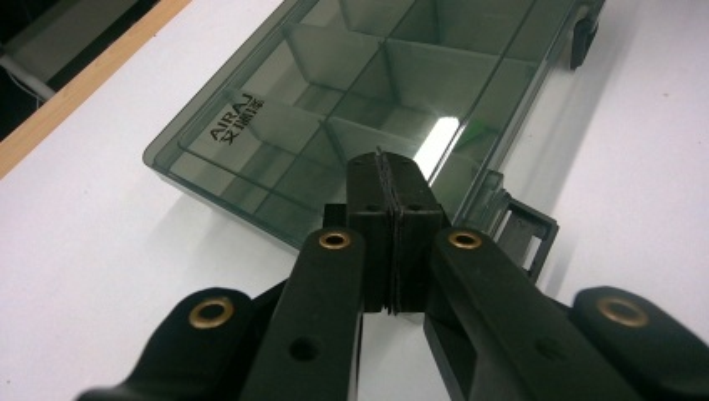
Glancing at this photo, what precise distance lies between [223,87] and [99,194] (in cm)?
12.0

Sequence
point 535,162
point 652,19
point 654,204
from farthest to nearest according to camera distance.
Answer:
point 652,19 → point 535,162 → point 654,204

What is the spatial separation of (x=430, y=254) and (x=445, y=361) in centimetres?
2.2

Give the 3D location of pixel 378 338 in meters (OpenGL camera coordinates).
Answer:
(0.009, -0.052, -0.138)

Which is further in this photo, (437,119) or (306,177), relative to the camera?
(437,119)

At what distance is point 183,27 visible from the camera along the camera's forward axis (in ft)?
1.010

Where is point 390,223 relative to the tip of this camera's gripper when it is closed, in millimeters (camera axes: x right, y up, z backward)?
(-1, -3, 25)

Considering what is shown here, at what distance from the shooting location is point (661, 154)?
0.144 meters

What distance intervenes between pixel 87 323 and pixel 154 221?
0.191 feet

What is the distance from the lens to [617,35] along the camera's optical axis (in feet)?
0.592

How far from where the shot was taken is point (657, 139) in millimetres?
148

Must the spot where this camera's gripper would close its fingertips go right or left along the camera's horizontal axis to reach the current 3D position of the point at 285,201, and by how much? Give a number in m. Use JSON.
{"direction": "left", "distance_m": 0.036}

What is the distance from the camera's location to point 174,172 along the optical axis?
0.514 feet

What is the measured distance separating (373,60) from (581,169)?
9.9 cm

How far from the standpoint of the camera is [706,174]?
13.6 centimetres

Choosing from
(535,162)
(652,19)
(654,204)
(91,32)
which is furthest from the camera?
(91,32)

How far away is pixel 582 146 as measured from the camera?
0.511 ft

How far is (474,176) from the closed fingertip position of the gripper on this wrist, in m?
0.029

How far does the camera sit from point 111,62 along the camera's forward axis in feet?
1.161

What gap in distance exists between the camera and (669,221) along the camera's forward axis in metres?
0.131

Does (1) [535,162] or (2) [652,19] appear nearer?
(1) [535,162]

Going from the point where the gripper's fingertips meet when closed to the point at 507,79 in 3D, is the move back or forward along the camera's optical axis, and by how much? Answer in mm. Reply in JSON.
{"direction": "forward", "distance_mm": 25}

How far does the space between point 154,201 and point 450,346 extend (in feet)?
0.632

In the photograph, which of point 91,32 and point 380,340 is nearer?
point 380,340

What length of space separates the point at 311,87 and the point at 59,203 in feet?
0.589

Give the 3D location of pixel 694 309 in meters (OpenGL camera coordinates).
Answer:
(0.110, -0.035, -0.116)

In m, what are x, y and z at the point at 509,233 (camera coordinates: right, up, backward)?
(0.053, -0.011, -0.123)
